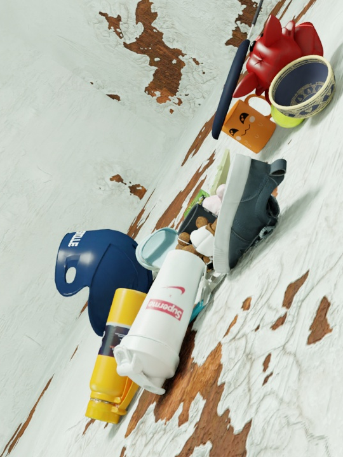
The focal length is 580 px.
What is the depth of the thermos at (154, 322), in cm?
92.2
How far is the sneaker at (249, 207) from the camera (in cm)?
85.7
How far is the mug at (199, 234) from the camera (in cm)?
110.7
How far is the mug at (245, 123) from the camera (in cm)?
125.0
